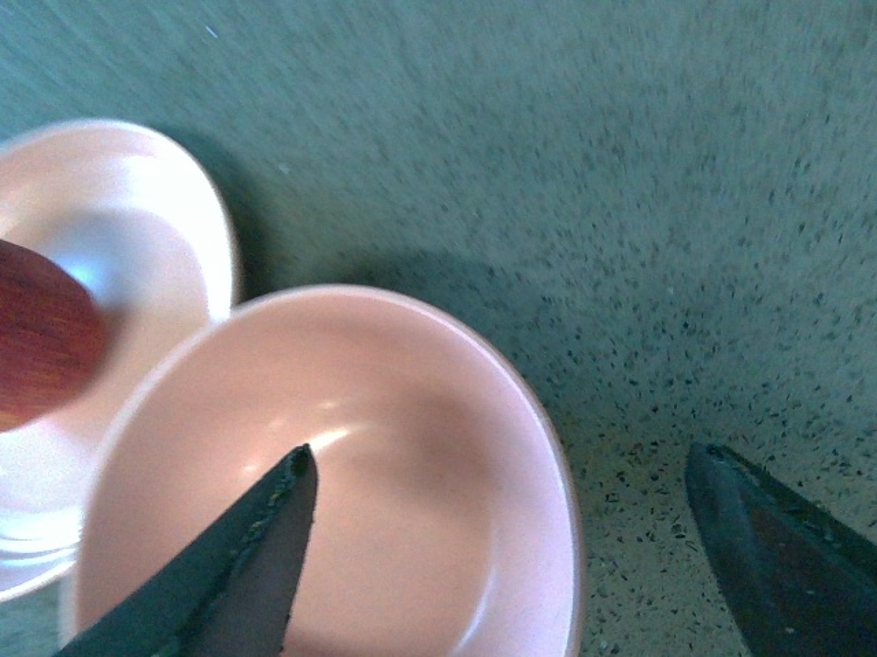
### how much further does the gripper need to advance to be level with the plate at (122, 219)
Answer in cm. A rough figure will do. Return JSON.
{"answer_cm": 17}

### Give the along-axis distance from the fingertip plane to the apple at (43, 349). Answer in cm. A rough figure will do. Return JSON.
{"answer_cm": 10}

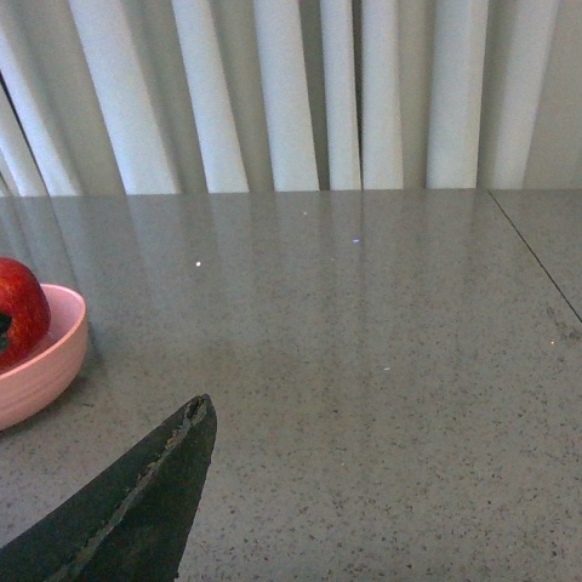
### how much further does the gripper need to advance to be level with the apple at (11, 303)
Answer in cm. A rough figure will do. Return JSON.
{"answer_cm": 19}

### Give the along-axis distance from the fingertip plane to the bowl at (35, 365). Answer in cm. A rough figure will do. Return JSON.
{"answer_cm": 15}

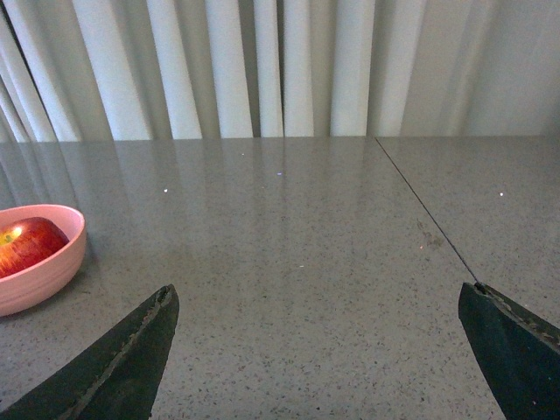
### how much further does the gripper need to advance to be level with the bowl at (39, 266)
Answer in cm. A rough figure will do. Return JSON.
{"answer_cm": 14}

